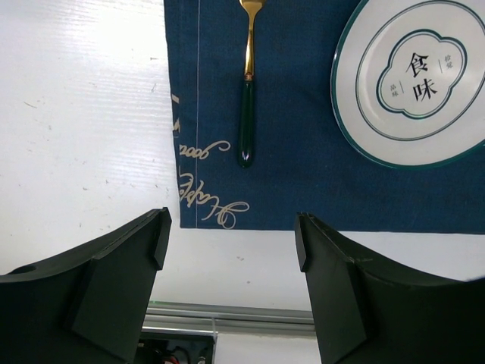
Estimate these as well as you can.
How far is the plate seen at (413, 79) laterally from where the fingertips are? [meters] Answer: 0.157 to the right
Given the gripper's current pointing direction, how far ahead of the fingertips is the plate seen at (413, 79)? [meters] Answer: 0.159
